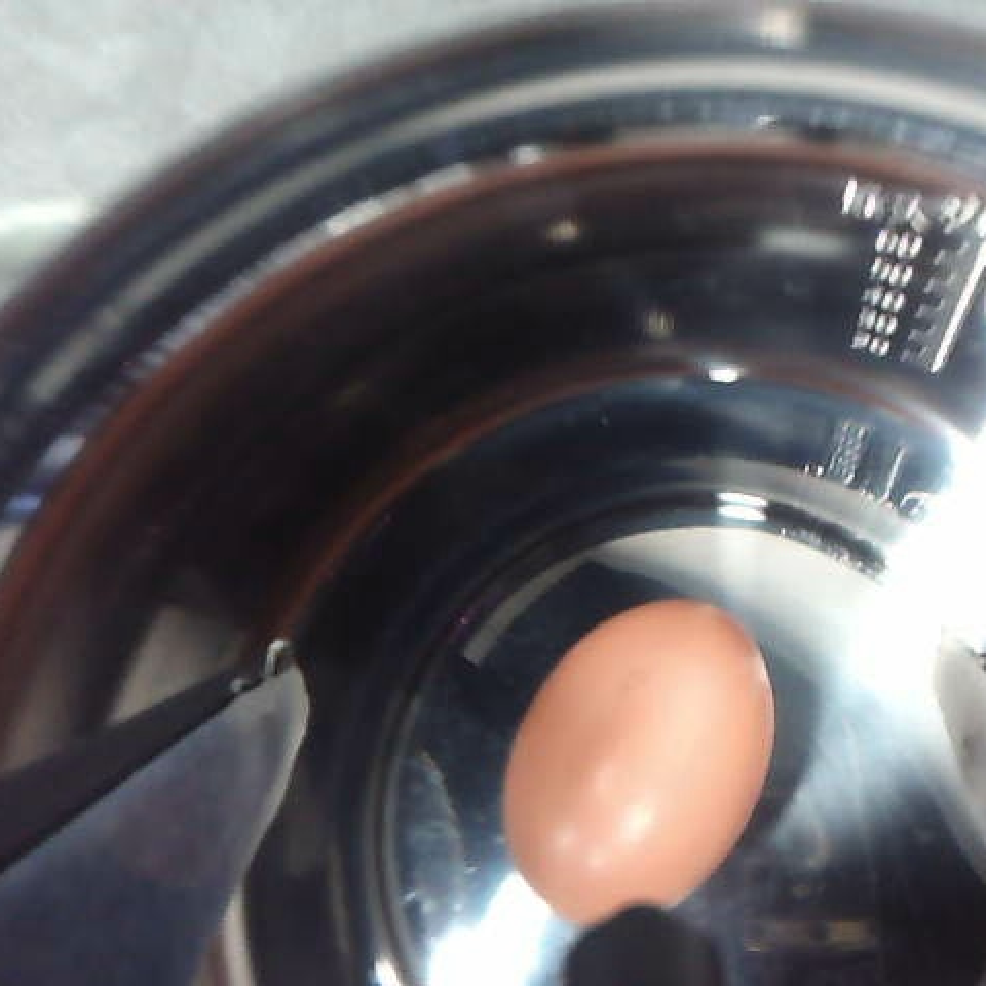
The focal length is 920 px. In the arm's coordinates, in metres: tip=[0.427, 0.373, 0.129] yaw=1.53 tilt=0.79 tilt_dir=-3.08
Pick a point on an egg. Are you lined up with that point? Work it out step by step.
Egg: pixel (639, 754)
Going straight down, the gripper lands at: (637, 694)
Error right in the image ~ 0.000 m
Error up in the image ~ -0.009 m
Image right, in the arm's axes = (cos(yaw), sin(yaw)) = (cos(1.53), sin(1.53)) = (0.041, 0.999)
Image up, in the arm's axes = (-sin(yaw), cos(yaw)) = (-0.999, 0.041)
Move = error right * image right + error up * image up = 0.000 * (0.041, 0.999) + (-0.009) * (-0.999, 0.041) = (0.009, 0.000) m
New position = tip + move = (0.427, 0.373) + (0.009, 0.000) = (0.436, 0.373) m
Length of the move = sqrt(0.009**2 + 0.000**2) = 0.009 m
Lined up (within 0.02 m)? 0.009 < 0.02, so yes
